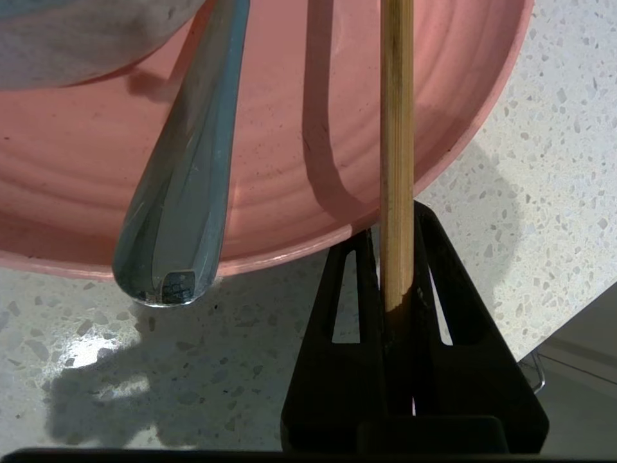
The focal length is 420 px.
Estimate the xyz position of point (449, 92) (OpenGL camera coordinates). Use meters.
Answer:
(0.040, 0.040, -0.116)

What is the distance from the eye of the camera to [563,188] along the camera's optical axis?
0.518 feet

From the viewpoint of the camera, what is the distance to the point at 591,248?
0.163 metres

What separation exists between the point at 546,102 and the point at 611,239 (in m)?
0.066

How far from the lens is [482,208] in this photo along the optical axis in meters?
0.147

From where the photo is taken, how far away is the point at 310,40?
12.5 centimetres

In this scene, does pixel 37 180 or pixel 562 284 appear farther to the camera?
pixel 562 284

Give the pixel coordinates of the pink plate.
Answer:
[293,160]

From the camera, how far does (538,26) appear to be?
6.02 inches

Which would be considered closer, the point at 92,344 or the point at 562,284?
the point at 92,344

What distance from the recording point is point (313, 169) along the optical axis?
0.402 ft

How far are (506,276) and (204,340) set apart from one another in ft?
0.358

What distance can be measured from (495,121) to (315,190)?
7.8 centimetres

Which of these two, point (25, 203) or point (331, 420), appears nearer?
point (331, 420)

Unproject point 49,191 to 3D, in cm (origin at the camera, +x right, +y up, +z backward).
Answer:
(-6.0, 0.9, -10.1)

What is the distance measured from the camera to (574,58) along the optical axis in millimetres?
158

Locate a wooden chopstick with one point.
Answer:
(396, 147)

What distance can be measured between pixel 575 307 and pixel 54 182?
0.184m

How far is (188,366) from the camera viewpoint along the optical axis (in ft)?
0.394
